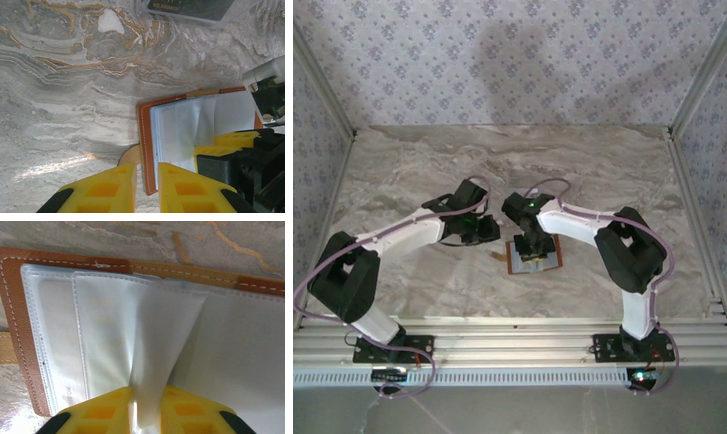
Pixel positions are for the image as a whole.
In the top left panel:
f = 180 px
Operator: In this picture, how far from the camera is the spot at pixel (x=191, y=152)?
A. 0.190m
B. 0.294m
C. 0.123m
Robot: A.
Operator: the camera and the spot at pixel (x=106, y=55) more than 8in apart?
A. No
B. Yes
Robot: A.
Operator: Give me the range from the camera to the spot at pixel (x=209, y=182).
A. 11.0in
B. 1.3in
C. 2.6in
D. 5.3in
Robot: C.
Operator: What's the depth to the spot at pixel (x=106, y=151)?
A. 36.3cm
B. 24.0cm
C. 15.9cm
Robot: C.
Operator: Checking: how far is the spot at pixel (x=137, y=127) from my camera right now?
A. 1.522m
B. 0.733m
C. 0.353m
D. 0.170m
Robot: D.
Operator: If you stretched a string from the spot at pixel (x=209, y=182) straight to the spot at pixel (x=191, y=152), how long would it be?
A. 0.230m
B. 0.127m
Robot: B.
